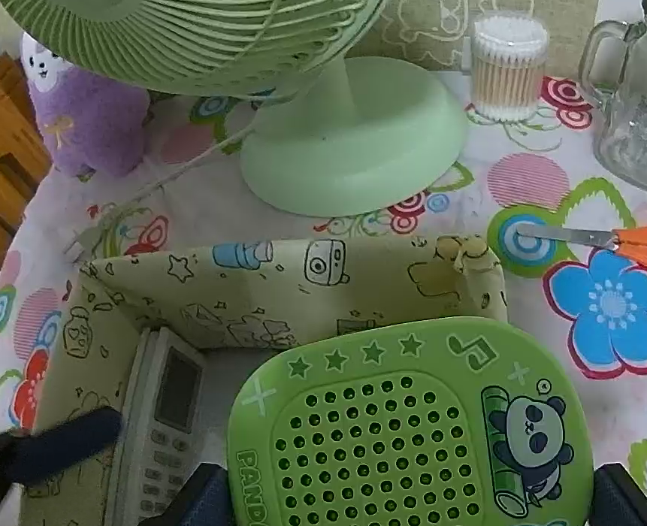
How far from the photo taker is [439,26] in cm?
35.5

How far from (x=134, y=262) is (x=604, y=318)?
0.822ft

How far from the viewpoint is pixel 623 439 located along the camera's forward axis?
19.0 cm

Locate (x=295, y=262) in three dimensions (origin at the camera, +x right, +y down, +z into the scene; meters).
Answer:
(-0.011, 0.000, 0.180)

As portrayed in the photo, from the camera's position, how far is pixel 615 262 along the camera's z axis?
24.6 cm

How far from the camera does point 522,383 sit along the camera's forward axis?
10.1 centimetres

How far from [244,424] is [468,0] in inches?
14.25

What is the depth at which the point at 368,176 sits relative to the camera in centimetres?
30.7

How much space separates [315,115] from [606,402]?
0.873 feet

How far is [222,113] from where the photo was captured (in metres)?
0.415

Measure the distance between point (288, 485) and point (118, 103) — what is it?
36.5 cm

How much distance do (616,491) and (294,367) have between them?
0.084 metres

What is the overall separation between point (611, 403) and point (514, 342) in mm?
152

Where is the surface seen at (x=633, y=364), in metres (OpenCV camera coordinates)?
(0.170, 0.052, 0.209)

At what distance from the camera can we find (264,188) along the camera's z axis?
0.336m

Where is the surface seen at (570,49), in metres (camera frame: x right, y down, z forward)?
(0.201, -0.197, 0.333)

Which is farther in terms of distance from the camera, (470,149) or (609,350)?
(470,149)

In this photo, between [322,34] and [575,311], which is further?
[575,311]

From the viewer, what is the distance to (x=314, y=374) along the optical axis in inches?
4.42

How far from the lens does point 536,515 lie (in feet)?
0.287

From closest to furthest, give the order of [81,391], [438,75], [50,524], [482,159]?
[50,524], [81,391], [482,159], [438,75]

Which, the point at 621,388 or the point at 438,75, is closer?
the point at 621,388

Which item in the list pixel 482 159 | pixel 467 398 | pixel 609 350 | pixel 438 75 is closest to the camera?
pixel 467 398
